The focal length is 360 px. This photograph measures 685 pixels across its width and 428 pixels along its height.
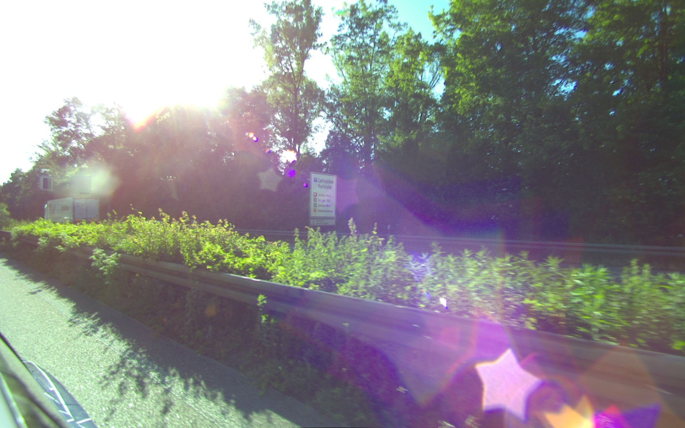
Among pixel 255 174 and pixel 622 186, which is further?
pixel 255 174

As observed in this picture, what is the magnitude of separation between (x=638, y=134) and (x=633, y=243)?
425 cm

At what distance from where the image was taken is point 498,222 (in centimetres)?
1823

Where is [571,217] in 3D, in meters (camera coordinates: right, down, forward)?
(10.80, 0.20, 16.43)

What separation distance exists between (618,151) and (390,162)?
11.8m

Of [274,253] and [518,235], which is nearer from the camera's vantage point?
[274,253]

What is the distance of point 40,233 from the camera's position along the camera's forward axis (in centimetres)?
1216

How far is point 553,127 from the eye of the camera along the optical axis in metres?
17.2

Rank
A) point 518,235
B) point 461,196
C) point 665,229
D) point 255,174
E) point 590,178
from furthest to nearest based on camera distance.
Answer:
point 255,174 → point 461,196 → point 518,235 → point 590,178 → point 665,229

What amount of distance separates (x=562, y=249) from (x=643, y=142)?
6.30 m

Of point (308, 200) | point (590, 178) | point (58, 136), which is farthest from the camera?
point (58, 136)

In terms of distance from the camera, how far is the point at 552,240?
1693 centimetres

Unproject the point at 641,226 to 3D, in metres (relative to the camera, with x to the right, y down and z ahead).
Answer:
(12.74, 0.57, 14.90)

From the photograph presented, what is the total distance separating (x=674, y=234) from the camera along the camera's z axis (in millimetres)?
14241

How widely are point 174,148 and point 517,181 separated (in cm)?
3775

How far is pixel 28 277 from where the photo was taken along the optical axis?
8.74 metres

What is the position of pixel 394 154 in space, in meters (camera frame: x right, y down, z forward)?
(3.73, -3.68, 23.09)

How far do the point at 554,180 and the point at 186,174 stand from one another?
35.9 metres

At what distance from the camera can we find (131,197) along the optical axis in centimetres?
5414

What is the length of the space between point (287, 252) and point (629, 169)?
18.3 m

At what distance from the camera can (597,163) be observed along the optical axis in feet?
52.0

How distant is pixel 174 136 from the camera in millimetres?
41619

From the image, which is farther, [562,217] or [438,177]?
[438,177]
